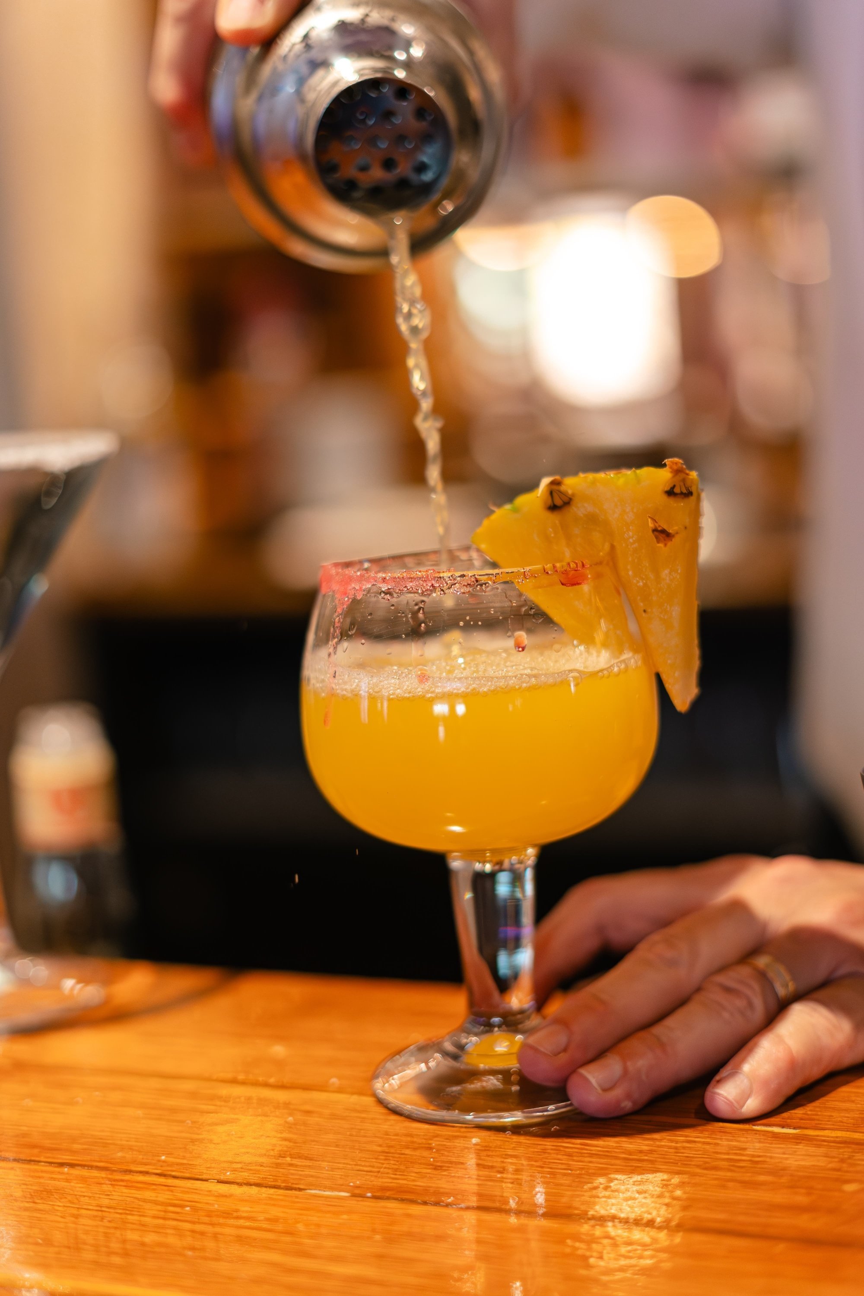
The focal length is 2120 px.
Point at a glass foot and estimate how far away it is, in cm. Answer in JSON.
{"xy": [468, 1082], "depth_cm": 59.9}
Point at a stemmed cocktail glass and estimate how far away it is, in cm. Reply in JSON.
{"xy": [477, 774], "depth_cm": 59.8}
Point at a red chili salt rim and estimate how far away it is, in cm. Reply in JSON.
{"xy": [438, 576], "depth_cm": 59.4}
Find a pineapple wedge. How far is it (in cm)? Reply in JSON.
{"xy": [631, 544], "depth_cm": 59.4}
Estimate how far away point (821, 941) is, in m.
0.62
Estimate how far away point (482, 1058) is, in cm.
61.2
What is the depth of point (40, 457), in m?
0.72
